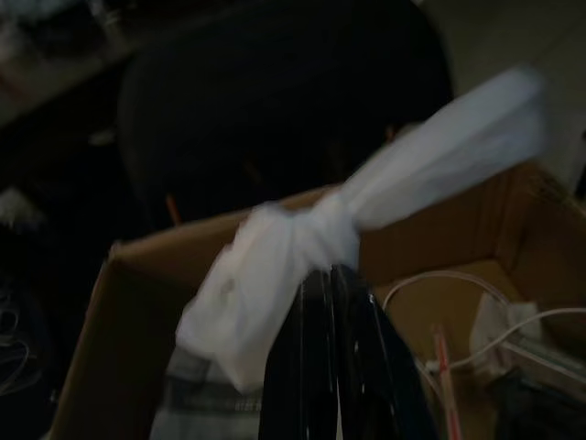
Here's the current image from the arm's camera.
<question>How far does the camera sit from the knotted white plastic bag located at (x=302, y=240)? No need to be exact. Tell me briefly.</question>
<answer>4 inches, roughly.</answer>
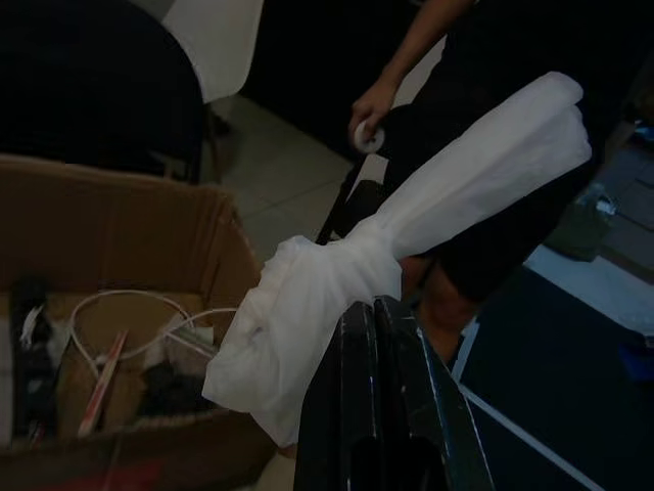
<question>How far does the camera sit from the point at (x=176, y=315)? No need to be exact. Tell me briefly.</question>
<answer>19 inches, roughly.</answer>
